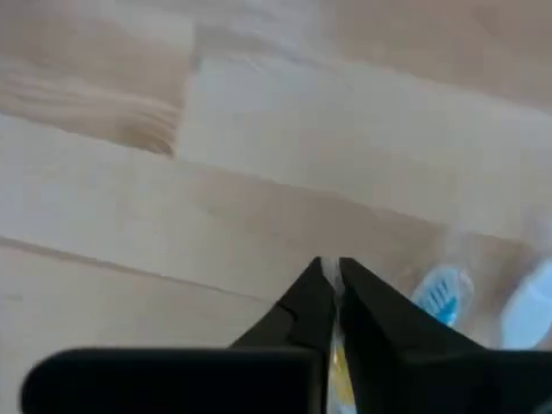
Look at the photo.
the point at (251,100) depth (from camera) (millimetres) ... 122
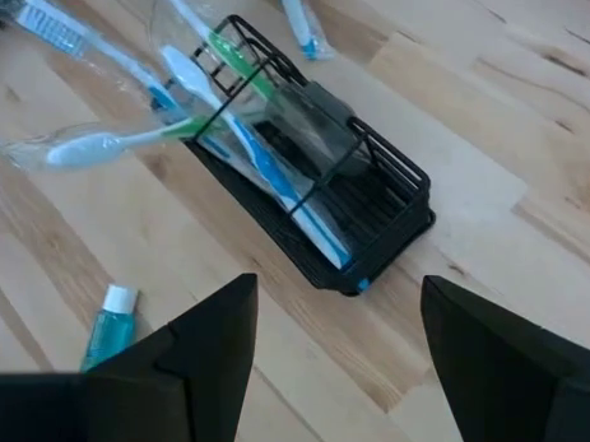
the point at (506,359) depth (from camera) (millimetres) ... 67
